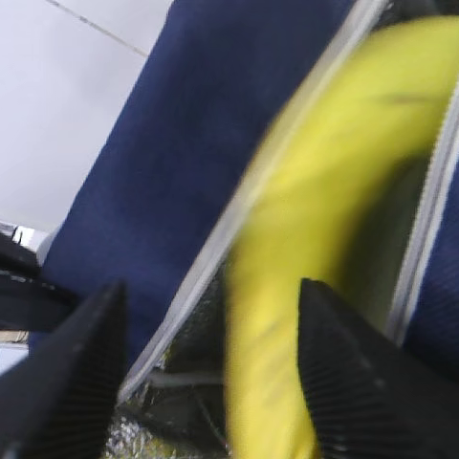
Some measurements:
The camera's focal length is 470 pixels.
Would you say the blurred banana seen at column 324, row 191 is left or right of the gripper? right
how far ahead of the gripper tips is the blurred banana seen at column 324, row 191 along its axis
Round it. 2 centimeters
